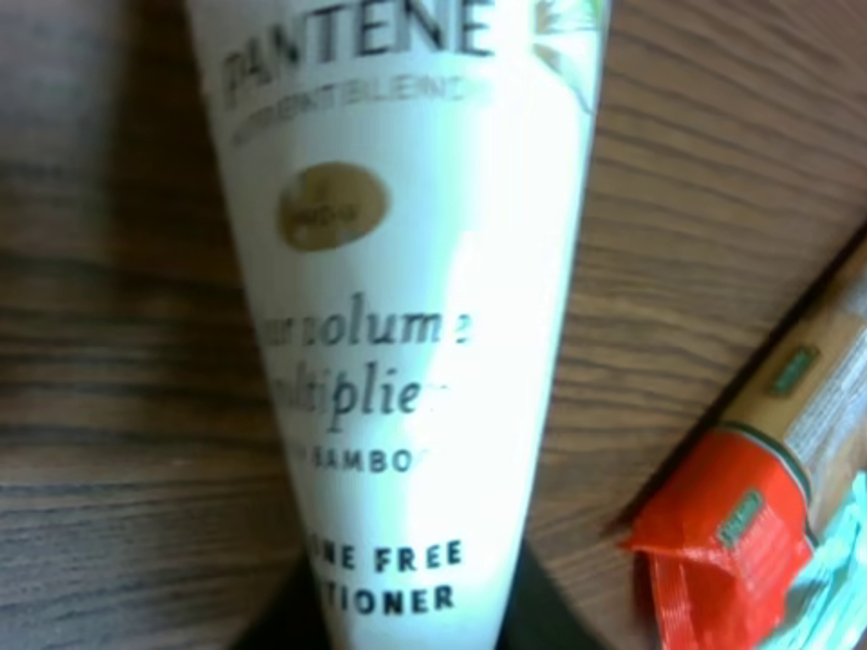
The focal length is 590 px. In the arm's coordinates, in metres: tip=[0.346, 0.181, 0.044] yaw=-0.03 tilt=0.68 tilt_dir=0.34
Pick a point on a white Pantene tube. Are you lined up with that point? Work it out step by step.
White Pantene tube: at (405, 107)
Where the gripper would land, going straight down: (289, 443)
Offset right in the picture ≈ -0.019 m (measured parallel to the ground, though from here the point appears right of the landing spot)
Offset up in the picture ≈ 0.061 m
Picture right, in the arm's axes = (cos(yaw), sin(yaw)) = (cos(-0.03), sin(-0.03)) = (1.000, -0.030)
Picture up, in the arm's axes = (-sin(yaw), cos(yaw)) = (0.030, 1.000)
Move = offset right × picture right + offset up × picture up = -0.019 × (1.000, -0.030) + 0.061 × (0.030, 1.000) = (-0.017, 0.062) m
Goal = tip + move = (0.346, 0.181) + (-0.017, 0.062) = (0.329, 0.243) m
Length of the move = √((-0.017)² + 0.062²) = 0.064 m
Lined up (within 0.02 m)? 0.064 ≥ 0.02, so no
